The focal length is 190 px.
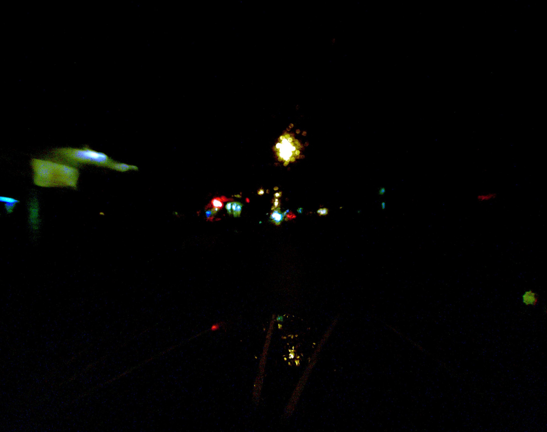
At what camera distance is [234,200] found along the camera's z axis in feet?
83.3

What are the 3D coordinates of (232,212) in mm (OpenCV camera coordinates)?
(-6900, -856, 31311)

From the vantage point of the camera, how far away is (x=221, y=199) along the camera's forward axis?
73.6 feet

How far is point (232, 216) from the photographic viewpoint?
31.5 m

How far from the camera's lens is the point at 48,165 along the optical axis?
6.16 metres

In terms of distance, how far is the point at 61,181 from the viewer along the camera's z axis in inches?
257

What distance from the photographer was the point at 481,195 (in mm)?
8980

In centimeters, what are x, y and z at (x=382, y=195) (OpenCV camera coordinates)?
(940, -199, 1671)

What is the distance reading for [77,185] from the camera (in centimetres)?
701

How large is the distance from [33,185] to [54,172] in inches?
29.8

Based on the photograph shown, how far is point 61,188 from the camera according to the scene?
6511 mm

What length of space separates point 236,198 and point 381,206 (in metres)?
20.1

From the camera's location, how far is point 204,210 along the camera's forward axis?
19153 mm

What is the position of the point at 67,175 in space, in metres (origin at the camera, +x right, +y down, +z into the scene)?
(-7.22, -1.49, 6.68)
